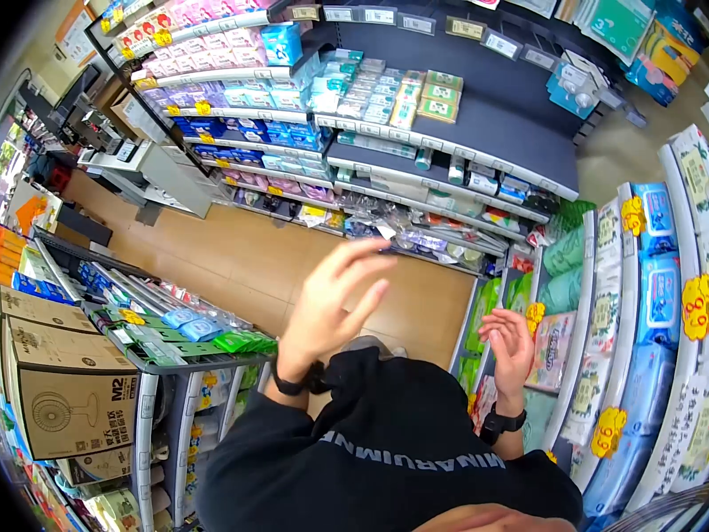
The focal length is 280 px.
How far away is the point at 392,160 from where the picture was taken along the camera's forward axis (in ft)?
3.059

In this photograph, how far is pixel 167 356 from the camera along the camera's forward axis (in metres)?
0.516

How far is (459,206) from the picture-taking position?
1036mm

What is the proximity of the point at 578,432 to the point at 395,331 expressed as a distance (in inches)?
49.42

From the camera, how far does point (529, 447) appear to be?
50.5cm

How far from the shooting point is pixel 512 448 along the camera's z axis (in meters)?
0.351

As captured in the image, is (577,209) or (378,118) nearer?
(378,118)

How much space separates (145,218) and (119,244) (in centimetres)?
46.9

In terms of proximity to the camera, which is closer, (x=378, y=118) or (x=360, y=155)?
(x=378, y=118)

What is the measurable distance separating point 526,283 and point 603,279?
0.564m

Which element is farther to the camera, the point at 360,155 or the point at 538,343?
the point at 360,155

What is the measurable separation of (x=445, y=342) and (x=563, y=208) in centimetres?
100.7

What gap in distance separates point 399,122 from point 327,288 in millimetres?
643

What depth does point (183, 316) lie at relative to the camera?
2.625 ft

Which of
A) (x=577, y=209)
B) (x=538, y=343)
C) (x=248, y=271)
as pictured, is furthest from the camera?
(x=248, y=271)

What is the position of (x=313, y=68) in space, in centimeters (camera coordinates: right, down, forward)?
(-13.7, -61.1, 68.6)

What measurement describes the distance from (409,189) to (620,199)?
0.790 m

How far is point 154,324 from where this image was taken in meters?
0.656

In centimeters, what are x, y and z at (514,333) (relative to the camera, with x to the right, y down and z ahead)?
(24.5, 10.4, 36.2)

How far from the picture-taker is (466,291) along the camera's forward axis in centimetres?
158.5

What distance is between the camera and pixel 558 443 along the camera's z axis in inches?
16.04

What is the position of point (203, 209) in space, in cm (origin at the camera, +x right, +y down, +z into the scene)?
(-123.9, -45.9, 196.6)

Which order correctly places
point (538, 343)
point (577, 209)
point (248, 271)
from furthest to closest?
point (248, 271)
point (577, 209)
point (538, 343)
